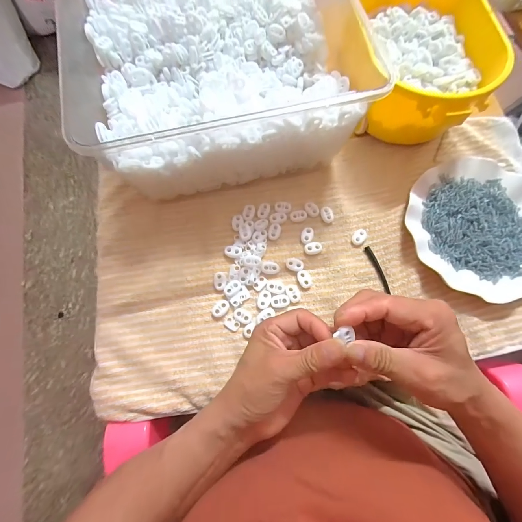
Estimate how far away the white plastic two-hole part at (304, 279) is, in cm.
35.2
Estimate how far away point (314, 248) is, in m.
0.359
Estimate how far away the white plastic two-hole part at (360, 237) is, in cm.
36.8
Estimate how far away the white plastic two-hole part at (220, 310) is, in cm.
34.0
